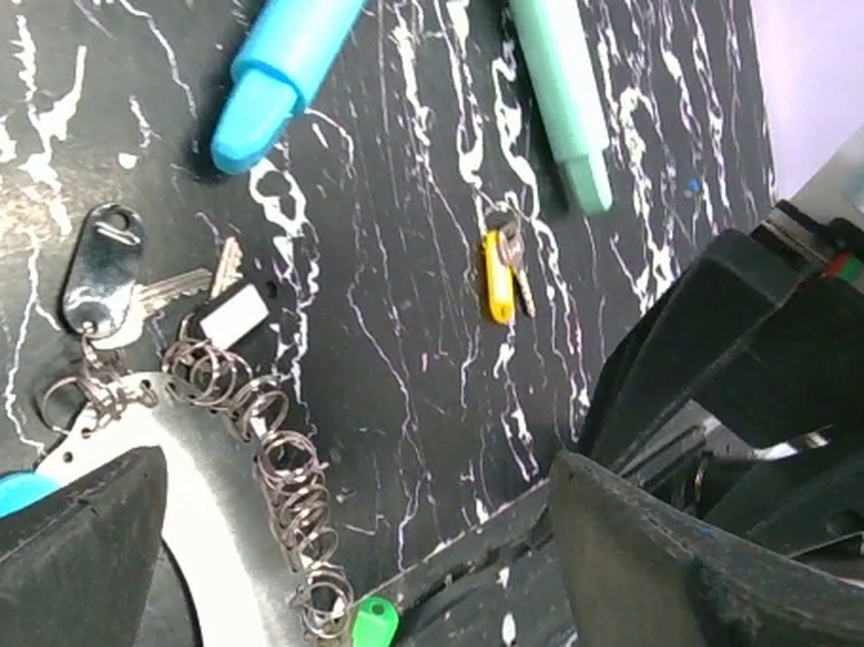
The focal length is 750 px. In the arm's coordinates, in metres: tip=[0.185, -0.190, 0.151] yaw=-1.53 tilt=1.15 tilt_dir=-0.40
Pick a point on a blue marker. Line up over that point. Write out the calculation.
Blue marker: at (285, 59)
Where the gripper would land: (79, 458)
Error right in the picture ≈ 0.054 m
Error up in the picture ≈ 0.145 m
Picture right, in the arm's axes = (cos(yaw), sin(yaw)) = (cos(-1.53), sin(-1.53)) = (0.041, -0.999)
Picture up, in the arm's axes = (-sin(yaw), cos(yaw)) = (0.999, 0.041)
Move = error right * picture right + error up * picture up = 0.054 * (0.041, -0.999) + 0.145 * (0.999, 0.041) = (0.147, -0.048) m
New position = tip + move = (0.185, -0.190) + (0.147, -0.048) = (0.332, -0.238) m
Length of the move = sqrt(0.147^2 + (-0.048)^2) = 0.155 m
Lined up before moving (within 0.02 m)? 0.155 >= 0.02, so no
